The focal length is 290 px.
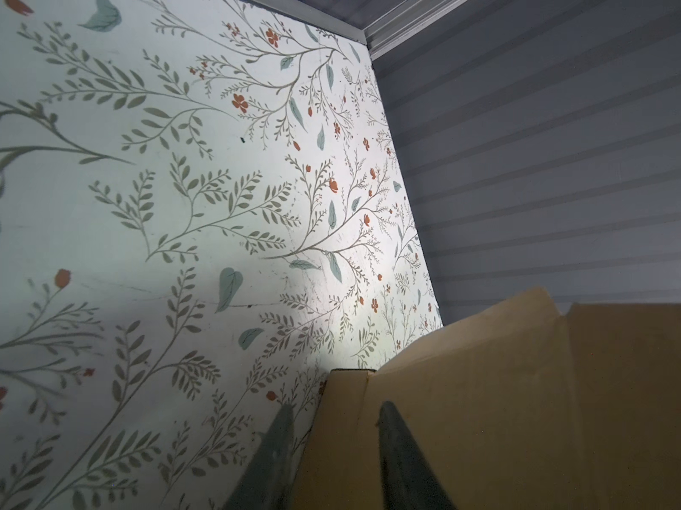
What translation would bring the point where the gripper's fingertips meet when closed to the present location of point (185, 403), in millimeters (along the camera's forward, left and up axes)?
(78, 92, -33)

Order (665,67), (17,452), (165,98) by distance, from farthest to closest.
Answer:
(665,67) > (165,98) > (17,452)

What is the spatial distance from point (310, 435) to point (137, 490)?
13.3cm

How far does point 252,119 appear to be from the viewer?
24.5cm

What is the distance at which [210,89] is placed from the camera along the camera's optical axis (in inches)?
8.49

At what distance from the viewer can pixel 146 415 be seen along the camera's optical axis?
0.155m

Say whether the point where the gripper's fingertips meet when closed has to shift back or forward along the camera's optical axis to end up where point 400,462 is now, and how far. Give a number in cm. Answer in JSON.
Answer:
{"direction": "back", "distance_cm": 2.5}

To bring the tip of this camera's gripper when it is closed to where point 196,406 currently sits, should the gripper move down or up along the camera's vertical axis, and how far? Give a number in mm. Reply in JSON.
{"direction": "down", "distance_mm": 37}

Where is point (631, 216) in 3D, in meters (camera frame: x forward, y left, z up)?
(0.438, -0.438, 0.054)

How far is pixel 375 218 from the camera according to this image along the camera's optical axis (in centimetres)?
40.1

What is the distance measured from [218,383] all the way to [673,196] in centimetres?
61.1

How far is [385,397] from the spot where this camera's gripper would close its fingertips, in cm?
12.1

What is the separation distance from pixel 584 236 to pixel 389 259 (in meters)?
0.333

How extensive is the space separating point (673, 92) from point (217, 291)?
58.9cm

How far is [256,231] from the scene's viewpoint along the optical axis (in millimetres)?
234

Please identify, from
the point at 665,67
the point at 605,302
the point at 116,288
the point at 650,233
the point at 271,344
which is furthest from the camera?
the point at 605,302

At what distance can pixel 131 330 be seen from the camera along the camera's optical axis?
0.155 m

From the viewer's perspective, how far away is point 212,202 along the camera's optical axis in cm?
20.4

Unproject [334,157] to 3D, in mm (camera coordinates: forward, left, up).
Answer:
(339, 7, 107)

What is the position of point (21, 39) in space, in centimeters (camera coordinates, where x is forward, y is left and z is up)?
(13.5, 15.2, 9.6)

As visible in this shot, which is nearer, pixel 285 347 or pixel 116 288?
pixel 116 288

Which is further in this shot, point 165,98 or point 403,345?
point 403,345

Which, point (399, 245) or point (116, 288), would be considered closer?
point (116, 288)

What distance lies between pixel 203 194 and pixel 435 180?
0.469 metres

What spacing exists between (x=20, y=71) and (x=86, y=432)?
0.536ft

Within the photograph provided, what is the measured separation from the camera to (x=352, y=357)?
1.037 ft

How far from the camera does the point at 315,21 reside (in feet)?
1.181
